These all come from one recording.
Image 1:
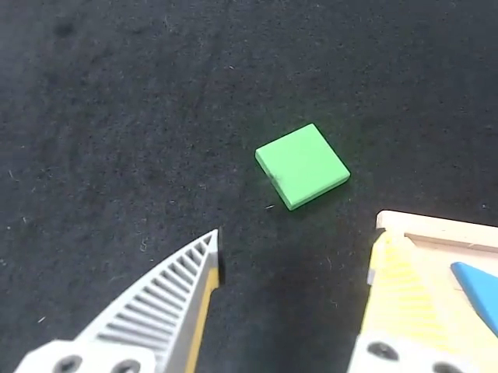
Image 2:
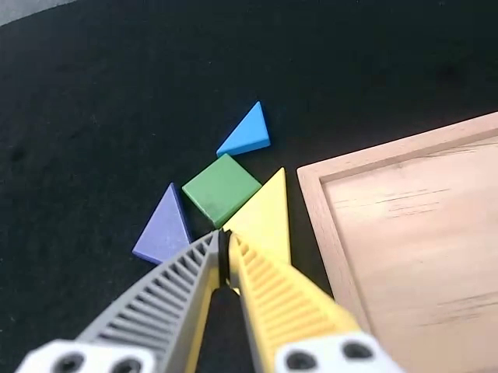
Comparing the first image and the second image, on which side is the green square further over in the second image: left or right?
left

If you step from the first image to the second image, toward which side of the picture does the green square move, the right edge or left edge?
left edge

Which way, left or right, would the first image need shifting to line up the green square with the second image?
left

